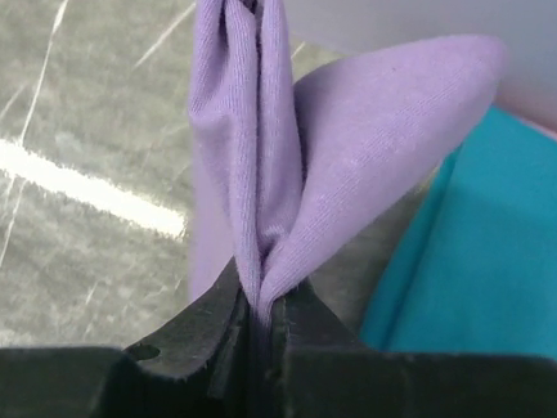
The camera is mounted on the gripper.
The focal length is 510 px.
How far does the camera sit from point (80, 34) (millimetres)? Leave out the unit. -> 352
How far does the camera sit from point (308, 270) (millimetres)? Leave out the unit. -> 110
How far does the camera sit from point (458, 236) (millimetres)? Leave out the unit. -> 307
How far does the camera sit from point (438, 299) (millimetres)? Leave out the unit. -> 302
